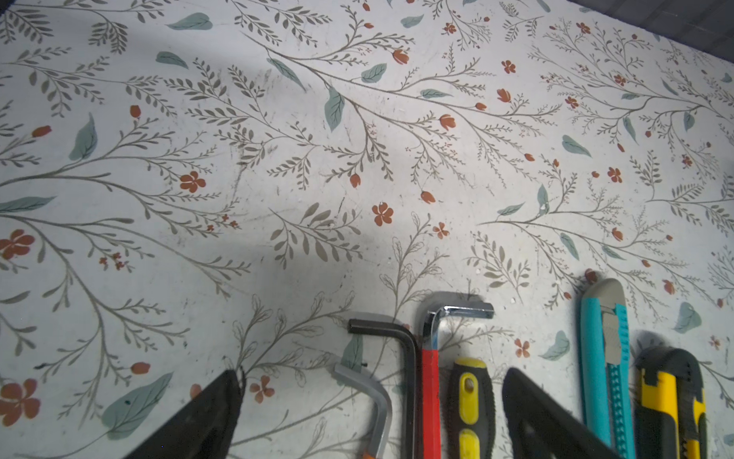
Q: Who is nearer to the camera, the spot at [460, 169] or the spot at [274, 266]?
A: The spot at [274, 266].
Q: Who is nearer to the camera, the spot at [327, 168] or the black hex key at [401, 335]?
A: The black hex key at [401, 335].
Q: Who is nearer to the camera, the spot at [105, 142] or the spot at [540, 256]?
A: The spot at [105, 142].
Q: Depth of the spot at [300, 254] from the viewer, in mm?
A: 176 mm.
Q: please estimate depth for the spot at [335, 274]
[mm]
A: 175 mm.
